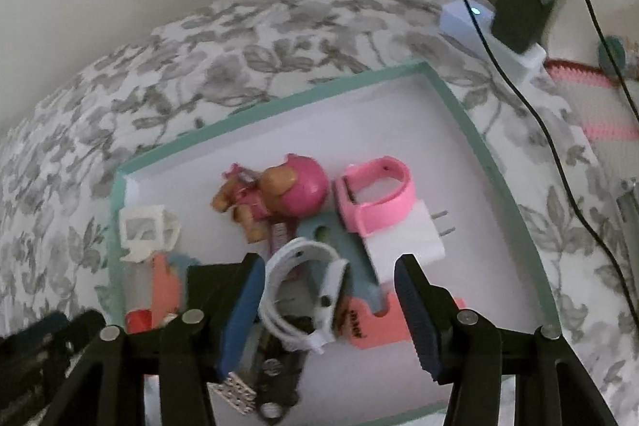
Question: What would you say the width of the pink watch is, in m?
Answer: Roughly 0.044 metres.

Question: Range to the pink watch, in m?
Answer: About 0.156 metres from the camera.

